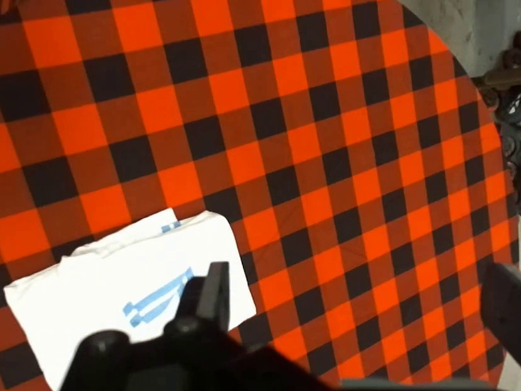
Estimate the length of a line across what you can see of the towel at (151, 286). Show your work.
Physical span ~ 22.7 cm
Endpoints: (24, 334), (238, 254)
Apparent span = sqrt((238 - 24)**2 + (334 - 254)**2) = 228 px
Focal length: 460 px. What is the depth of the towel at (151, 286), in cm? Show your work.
Depth = focal length * physical span / apparent span = 460 * 22.7 / 228 = 45.8 cm
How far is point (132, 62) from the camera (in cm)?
45.0
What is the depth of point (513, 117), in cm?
160.4
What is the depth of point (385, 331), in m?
0.643
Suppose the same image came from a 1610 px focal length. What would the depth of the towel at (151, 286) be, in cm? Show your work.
Depth = focal length * physical span / apparent span = 1610 * 22.7 / 228 = 160.3 cm
